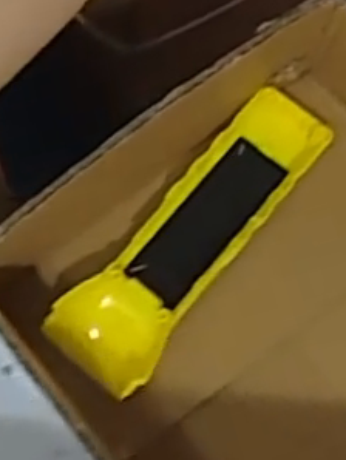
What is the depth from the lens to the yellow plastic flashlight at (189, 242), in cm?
44.9
